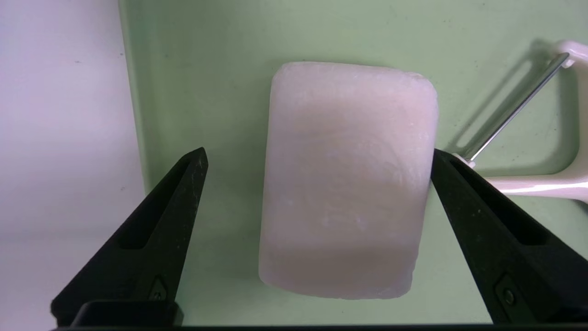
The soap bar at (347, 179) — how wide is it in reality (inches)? It measures about 2.3 in.
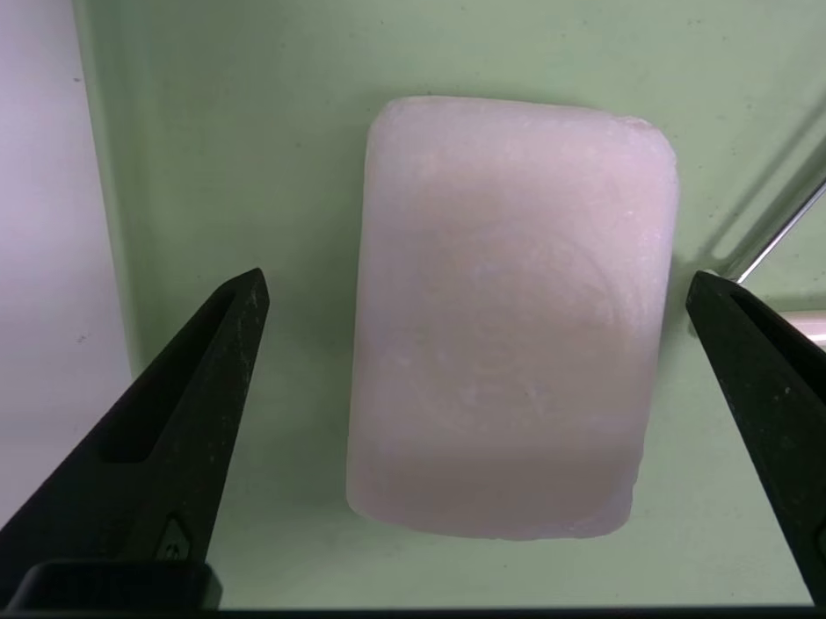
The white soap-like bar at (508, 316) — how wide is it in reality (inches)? It measures about 2.4 in.
